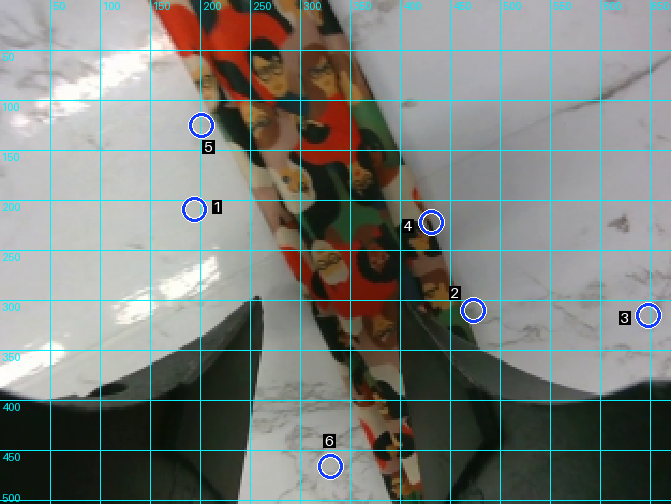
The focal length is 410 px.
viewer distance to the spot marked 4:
15.9 centimeters
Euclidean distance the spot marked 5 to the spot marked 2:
12.9 centimeters
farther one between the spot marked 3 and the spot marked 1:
the spot marked 3
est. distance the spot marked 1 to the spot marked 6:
13.2 centimeters
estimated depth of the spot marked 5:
14.0 centimeters
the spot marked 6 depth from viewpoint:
19.0 centimeters
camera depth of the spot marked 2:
17.3 centimeters
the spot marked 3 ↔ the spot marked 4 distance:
11.5 centimeters
